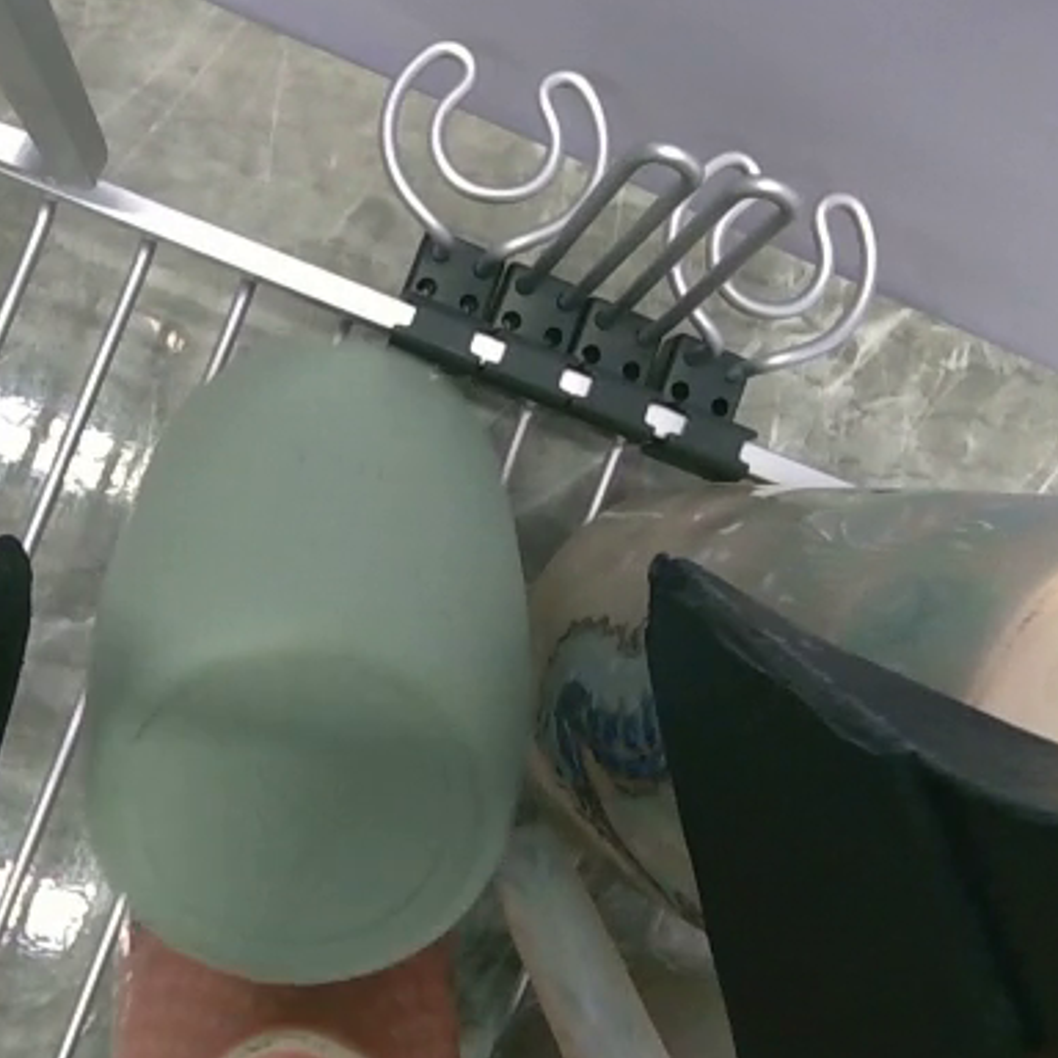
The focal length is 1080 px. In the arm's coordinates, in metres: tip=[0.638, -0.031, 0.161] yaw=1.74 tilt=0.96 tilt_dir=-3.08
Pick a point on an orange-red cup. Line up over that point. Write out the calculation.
Orange-red cup: pixel (224, 1007)
Going straight down, the gripper lands at: (336, 575)
Error right in the image ~ -0.014 m
Error up in the image ~ -0.066 m
Image right, in the arm's axes = (cos(yaw), sin(yaw)) = (cos(1.74), sin(1.74)) = (-0.168, 0.986)
Image up, in the arm's axes = (-sin(yaw), cos(yaw)) = (-0.986, -0.168)
Move = error right * image right + error up * image up = -0.014 * (-0.168, 0.986) + (-0.066) * (-0.986, -0.168) = (0.067, -0.003) m
Target = tip + move = (0.638, -0.031) + (0.067, -0.003) = (0.705, -0.034) m
Length of the move = sqrt(0.067**2 + (-0.003)**2) = 0.067 m
Lined up already (within 0.02 m)? 0.067 >= 0.02, so no
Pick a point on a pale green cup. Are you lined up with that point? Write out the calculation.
Pale green cup: pixel (301, 717)
Going straight down, the gripper lands at: (336, 575)
Error right in the image ~ -0.006 m
Error up in the image ~ -0.016 m
Image right, in the arm's axes = (cos(yaw), sin(yaw)) = (cos(1.74), sin(1.74)) = (-0.168, 0.986)
Image up, in the arm's axes = (-sin(yaw), cos(yaw)) = (-0.986, -0.168)
Move = error right * image right + error up * image up = -0.006 * (-0.168, 0.986) + (-0.016) * (-0.986, -0.168) = (0.017, -0.003) m
Target = tip + move = (0.638, -0.031) + (0.017, -0.003) = (0.655, -0.034) m
Length of the move = sqrt(0.017**2 + (-0.003)**2) = 0.017 m
Lined up (within 0.02 m)? 0.017 < 0.02, so yes
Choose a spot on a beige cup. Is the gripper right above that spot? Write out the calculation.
Beige cup: pixel (1045, 632)
Going straight down, the gripper lands at: (336, 575)
Error right in the image ~ 0.072 m
Error up in the image ~ -0.003 m
Image right, in the arm's axes = (cos(yaw), sin(yaw)) = (cos(1.74), sin(1.74)) = (-0.168, 0.986)
Image up, in the arm's axes = (-sin(yaw), cos(yaw)) = (-0.986, -0.168)
Move = error right * image right + error up * image up = 0.072 * (-0.168, 0.986) + (-0.003) * (-0.986, -0.168) = (-0.009, 0.071) m
Target = tip + move = (0.638, -0.031) + (-0.009, 0.071) = (0.629, 0.040) m
Length of the move = sqrt((-0.009)**2 + 0.071**2) = 0.072 m
Lined up (within 0.02 m)? 0.072 >= 0.02, so no
